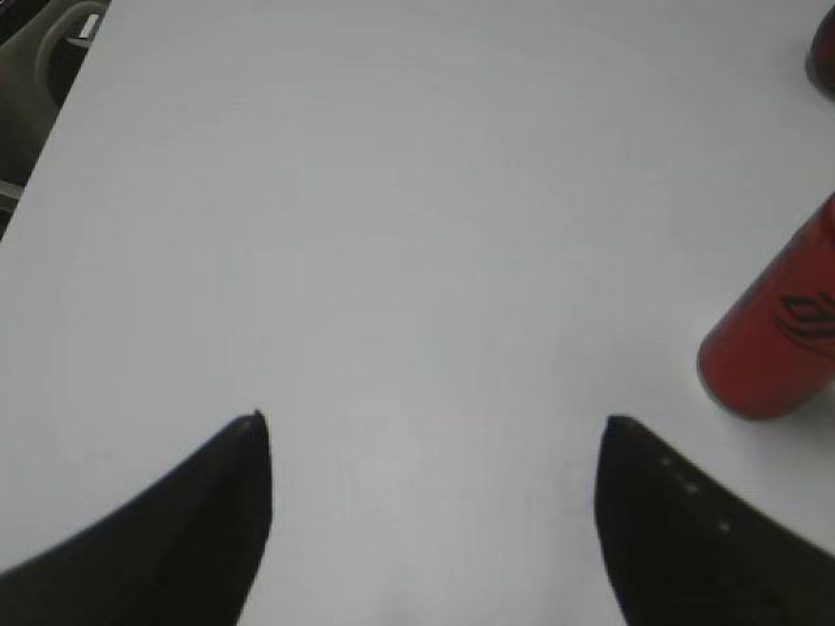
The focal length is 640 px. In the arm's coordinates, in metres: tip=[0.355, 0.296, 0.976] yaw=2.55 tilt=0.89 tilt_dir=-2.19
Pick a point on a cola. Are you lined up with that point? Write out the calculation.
Cola: at (776, 331)
Going straight down, the gripper lands at: (408, 585)
Error right in the image ~ 0.146 m
Error up in the image ~ 0.089 m
Image right, in the arm's axes = (cos(yaw), sin(yaw)) = (cos(2.55), sin(2.55)) = (-0.830, 0.558)
Image up, in the arm's axes = (-sin(yaw), cos(yaw)) = (-0.558, -0.830)
Move = error right * image right + error up * image up = 0.146 * (-0.830, 0.558) + 0.089 * (-0.558, -0.830) = (-0.171, 0.008) m
Goal = tip + move = (0.355, 0.296) + (-0.171, 0.008) = (0.184, 0.304) m
Length of the move = sqrt((-0.171)**2 + 0.008**2) = 0.171 m
Lined up (within 0.02 m)? 0.171 >= 0.02, so no
